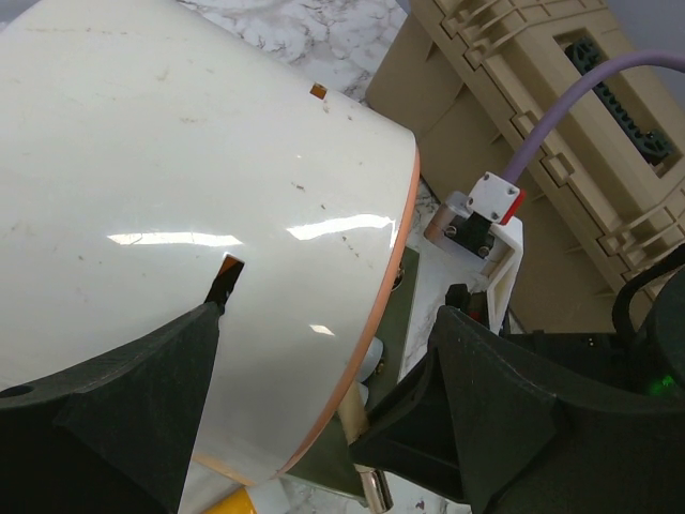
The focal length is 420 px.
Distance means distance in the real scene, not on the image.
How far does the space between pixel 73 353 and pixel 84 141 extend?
7.3 cm

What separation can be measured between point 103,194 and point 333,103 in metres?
0.11

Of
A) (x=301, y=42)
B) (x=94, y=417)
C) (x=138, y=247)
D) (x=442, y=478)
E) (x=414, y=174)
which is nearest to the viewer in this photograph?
(x=94, y=417)

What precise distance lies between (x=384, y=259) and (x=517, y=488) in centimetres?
10.4

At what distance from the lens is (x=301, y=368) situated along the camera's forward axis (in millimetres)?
164

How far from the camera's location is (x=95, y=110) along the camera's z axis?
150mm

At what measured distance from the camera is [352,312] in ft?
0.55

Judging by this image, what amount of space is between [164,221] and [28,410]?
96mm

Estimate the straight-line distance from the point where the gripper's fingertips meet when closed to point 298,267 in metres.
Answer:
0.02

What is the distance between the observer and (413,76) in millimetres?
489

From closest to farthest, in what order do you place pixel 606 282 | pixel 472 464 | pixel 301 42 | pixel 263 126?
1. pixel 472 464
2. pixel 263 126
3. pixel 606 282
4. pixel 301 42

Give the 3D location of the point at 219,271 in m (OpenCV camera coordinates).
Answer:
(-0.045, 0.003, 0.151)

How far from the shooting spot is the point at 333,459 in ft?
1.03

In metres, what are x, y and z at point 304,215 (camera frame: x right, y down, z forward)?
(-0.016, -0.018, 0.166)

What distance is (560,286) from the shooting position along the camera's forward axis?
46.4cm

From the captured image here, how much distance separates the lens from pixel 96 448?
0.248ft

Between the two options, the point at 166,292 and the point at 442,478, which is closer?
the point at 166,292

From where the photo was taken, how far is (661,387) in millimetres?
142

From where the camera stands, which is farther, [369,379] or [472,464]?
[369,379]

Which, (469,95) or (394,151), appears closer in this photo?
(394,151)

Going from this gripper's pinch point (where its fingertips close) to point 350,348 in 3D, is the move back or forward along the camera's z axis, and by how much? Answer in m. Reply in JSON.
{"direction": "forward", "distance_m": 0.019}

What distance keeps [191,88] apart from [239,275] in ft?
0.26

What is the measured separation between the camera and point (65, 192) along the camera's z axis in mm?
139

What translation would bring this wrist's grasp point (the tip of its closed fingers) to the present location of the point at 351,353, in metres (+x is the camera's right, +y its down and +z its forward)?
(0.009, 0.018, 0.020)

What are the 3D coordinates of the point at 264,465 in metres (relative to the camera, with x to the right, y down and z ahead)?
(-0.035, 0.088, 0.180)

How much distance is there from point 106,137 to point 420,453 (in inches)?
8.83

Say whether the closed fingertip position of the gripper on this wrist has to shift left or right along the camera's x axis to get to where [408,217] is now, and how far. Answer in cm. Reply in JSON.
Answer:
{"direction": "right", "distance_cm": 3.4}
